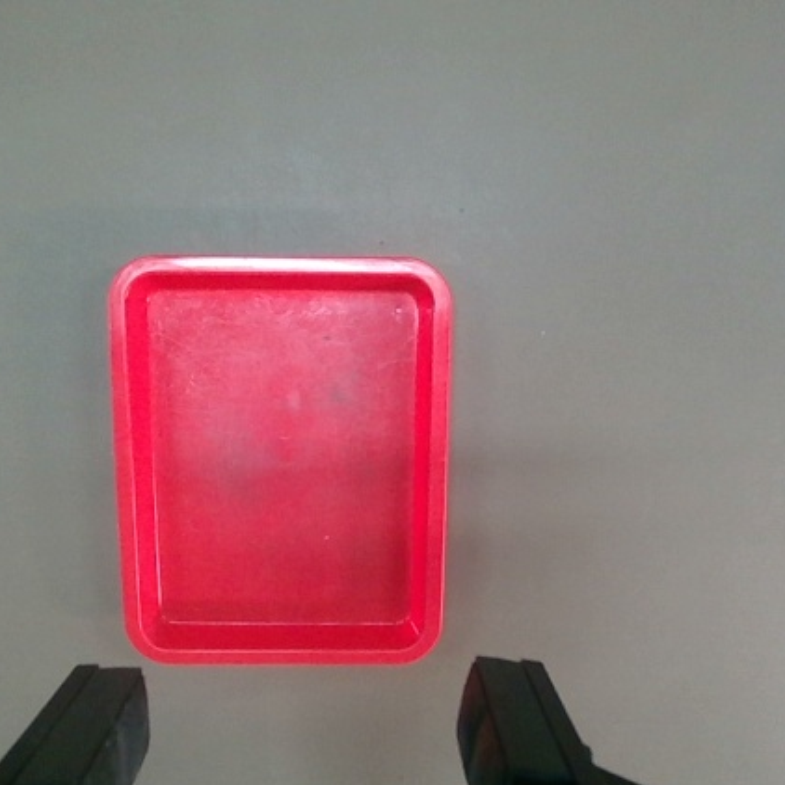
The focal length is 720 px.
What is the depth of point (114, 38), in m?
0.543
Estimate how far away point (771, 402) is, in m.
0.600
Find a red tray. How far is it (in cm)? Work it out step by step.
Location: (283, 382)
Endpoints: (277, 661), (281, 259)
Size in pixels = √((281 - 277)² + (661 - 259)²) = 402 px
Real size ≈ 32.9 cm
Depth = focal length × real size / size in pixels = 720 × 32.9 / 402 = 58.9 cm
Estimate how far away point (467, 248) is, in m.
0.575
